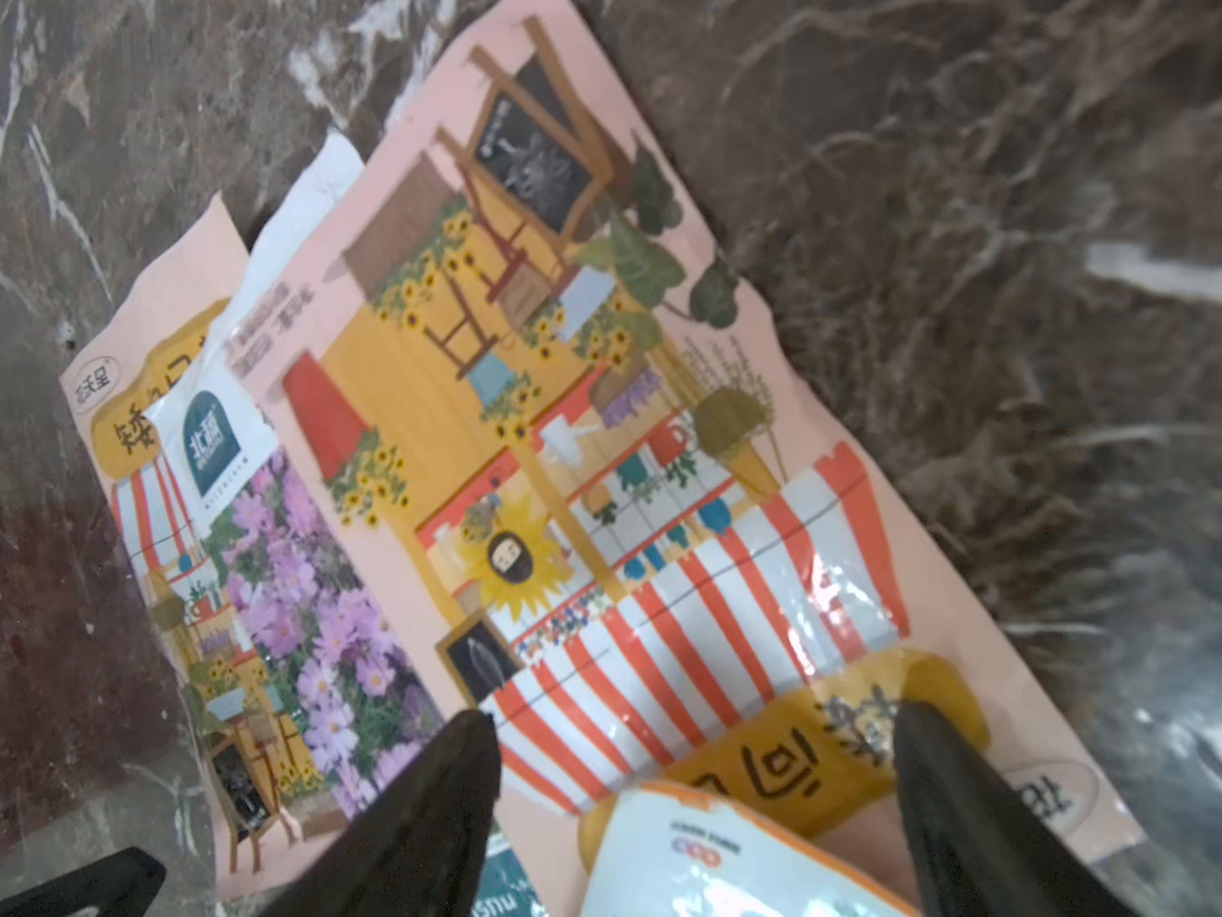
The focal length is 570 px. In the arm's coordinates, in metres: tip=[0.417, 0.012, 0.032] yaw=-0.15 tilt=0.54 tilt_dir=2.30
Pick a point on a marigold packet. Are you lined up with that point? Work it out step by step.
Marigold packet: at (508, 358)
Spot straight below the gripper: (727, 691)
Gap right in the image: about -0.047 m
Gap up in the image: about 0.058 m
Image right, in the arm's axes = (cos(yaw), sin(yaw)) = (cos(-0.15), sin(-0.15)) = (0.989, -0.149)
Image up, in the arm's axes = (-sin(yaw), cos(yaw)) = (0.149, 0.989)
Move = gap right * image right + gap up * image up = -0.047 * (0.989, -0.149) + 0.058 * (0.149, 0.989) = (-0.038, 0.064) m
New position = tip + move = (0.417, 0.012) + (-0.038, 0.064) = (0.379, 0.076) m
Distance to move = sqrt((-0.038)^2 + 0.064^2) = 0.074 m
Lined up (within 0.02 m)? 0.074 >= 0.02, so no
